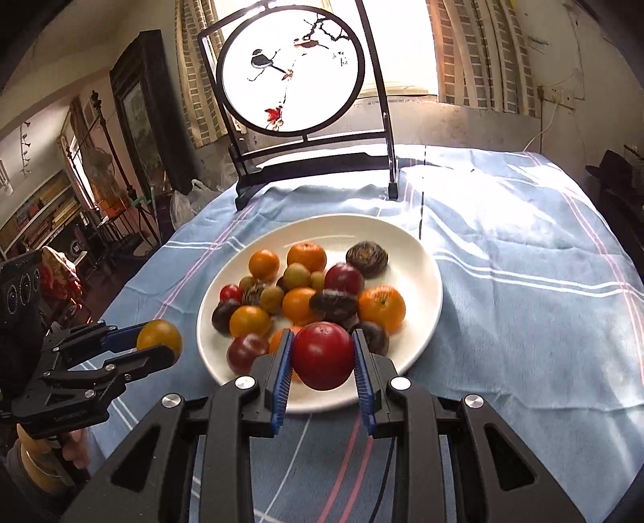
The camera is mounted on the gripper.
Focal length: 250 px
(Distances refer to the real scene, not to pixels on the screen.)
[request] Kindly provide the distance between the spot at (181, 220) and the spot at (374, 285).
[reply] Straight-line distance, the spot at (181, 220) to the spot at (374, 285): 49.1 in.
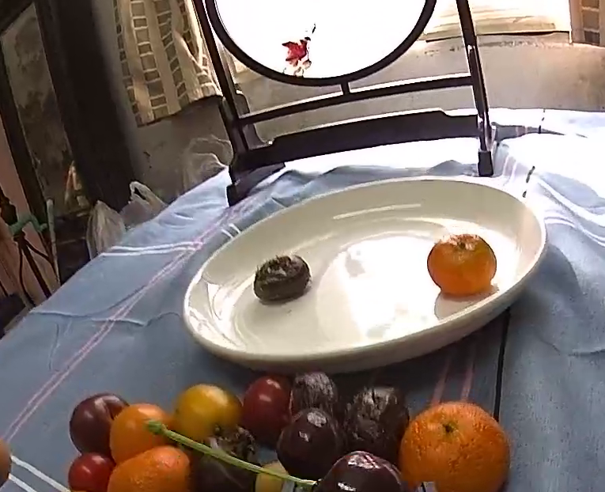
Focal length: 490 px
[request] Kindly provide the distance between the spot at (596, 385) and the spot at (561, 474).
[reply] Straight-line distance, the spot at (596, 385) to the spot at (561, 474): 2.5 in.
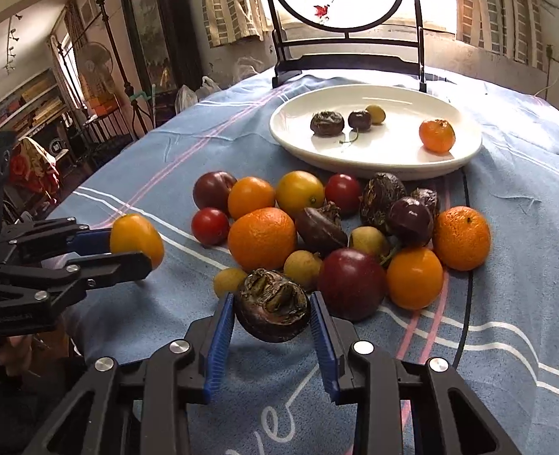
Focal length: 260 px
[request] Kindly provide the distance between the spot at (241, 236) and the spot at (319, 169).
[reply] Straight-line distance, the spot at (241, 236) to the spot at (319, 169): 5.0 in.
